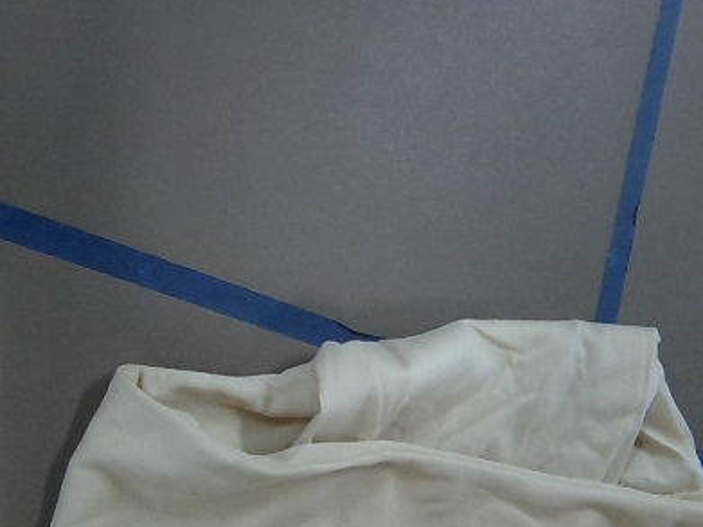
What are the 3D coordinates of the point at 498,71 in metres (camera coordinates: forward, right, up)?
(0.304, 0.053, 0.070)

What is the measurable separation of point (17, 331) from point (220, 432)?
6.4 centimetres

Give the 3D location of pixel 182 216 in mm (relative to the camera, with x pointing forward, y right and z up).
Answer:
(255, -52, 14)

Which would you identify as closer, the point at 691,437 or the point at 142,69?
the point at 142,69

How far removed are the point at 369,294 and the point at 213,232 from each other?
0.056 m

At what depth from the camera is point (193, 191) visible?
257 mm

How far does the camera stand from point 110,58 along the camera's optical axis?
251mm

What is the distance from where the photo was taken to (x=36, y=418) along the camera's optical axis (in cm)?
23.4

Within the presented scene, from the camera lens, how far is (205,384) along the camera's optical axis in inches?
9.72

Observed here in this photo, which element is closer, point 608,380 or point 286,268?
point 286,268

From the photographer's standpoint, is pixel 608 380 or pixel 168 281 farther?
pixel 608 380

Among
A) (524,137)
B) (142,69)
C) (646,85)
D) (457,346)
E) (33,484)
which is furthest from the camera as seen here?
(646,85)

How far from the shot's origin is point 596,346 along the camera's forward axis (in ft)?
0.971

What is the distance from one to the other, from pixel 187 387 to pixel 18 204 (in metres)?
0.072

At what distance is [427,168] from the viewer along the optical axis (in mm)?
290

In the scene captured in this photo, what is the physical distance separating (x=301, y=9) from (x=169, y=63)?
0.161ft

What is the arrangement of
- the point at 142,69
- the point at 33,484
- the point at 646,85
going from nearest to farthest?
the point at 33,484 < the point at 142,69 < the point at 646,85

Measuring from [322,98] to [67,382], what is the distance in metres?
0.121

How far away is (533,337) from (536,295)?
0.020 m

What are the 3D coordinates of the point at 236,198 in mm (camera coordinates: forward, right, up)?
(262, -36, 20)

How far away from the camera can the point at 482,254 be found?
0.971 feet

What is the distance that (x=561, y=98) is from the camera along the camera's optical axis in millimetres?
314

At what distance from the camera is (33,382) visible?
235 millimetres
